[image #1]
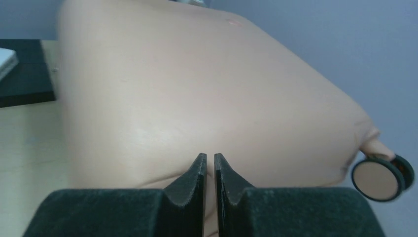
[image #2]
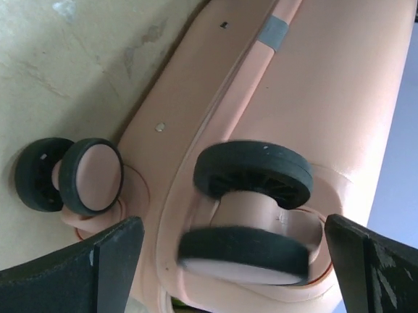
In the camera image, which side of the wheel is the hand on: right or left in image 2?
right
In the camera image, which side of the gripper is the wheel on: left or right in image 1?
right
